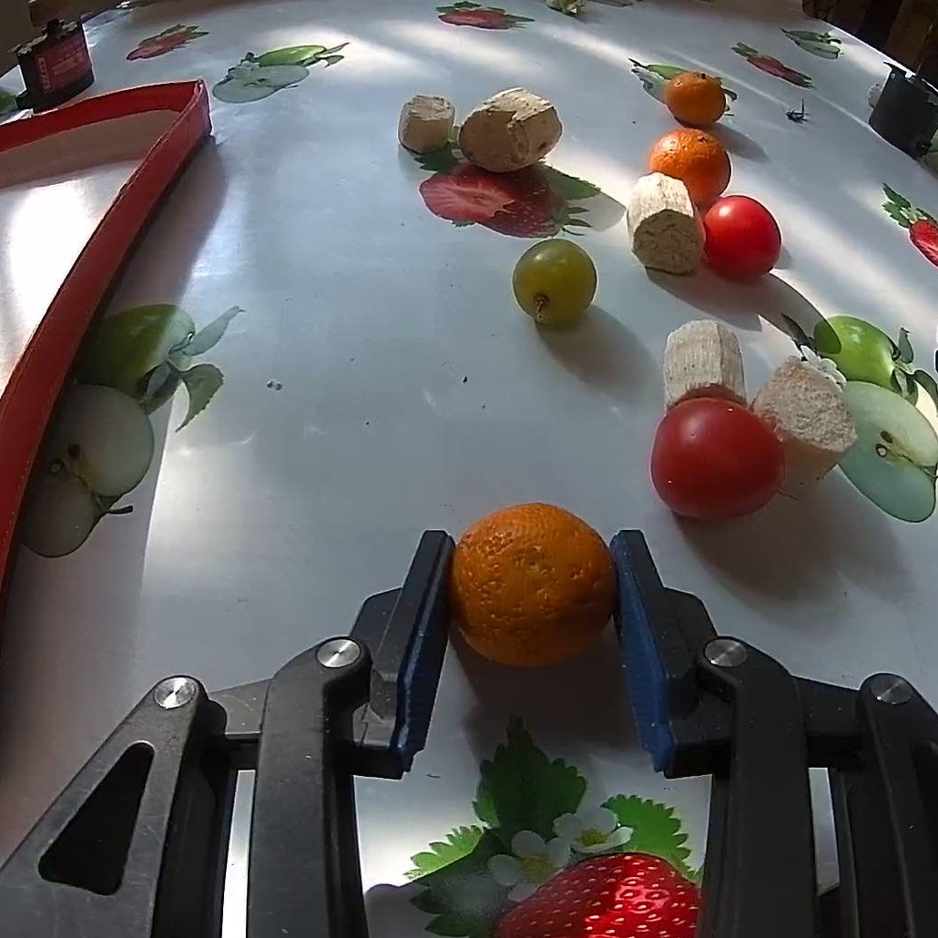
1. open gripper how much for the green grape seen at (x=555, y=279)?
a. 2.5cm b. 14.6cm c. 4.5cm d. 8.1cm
a
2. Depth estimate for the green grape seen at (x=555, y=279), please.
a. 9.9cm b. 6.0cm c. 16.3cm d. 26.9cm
c
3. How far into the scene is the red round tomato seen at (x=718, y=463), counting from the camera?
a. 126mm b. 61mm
a
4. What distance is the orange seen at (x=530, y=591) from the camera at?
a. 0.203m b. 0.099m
b
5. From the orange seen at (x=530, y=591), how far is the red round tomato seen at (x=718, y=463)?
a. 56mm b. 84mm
a
